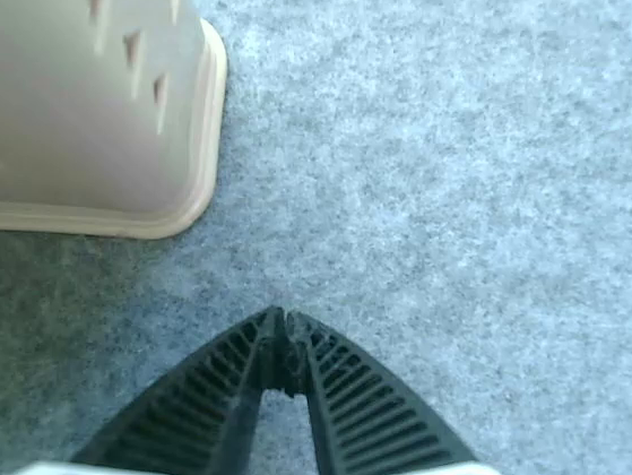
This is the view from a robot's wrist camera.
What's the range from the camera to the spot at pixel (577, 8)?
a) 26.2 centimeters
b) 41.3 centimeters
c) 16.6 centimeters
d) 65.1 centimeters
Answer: c
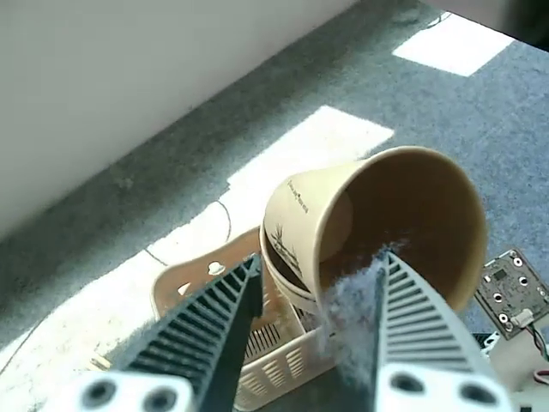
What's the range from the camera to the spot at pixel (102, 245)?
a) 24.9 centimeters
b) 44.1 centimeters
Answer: b
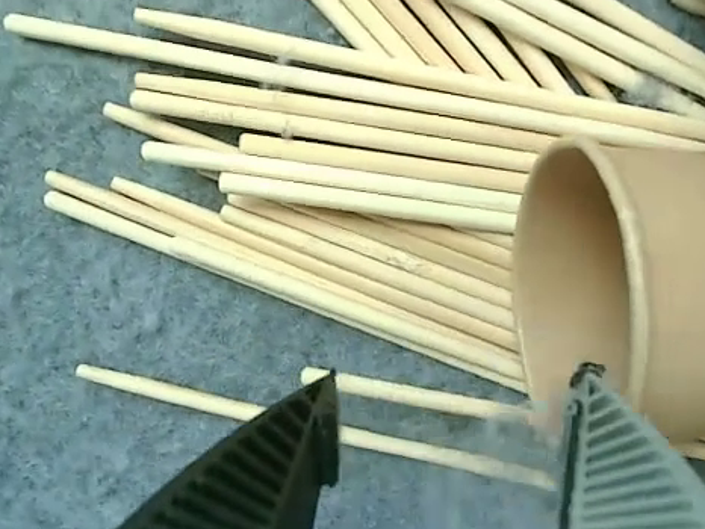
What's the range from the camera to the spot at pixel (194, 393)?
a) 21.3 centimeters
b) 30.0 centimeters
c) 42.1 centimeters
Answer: a
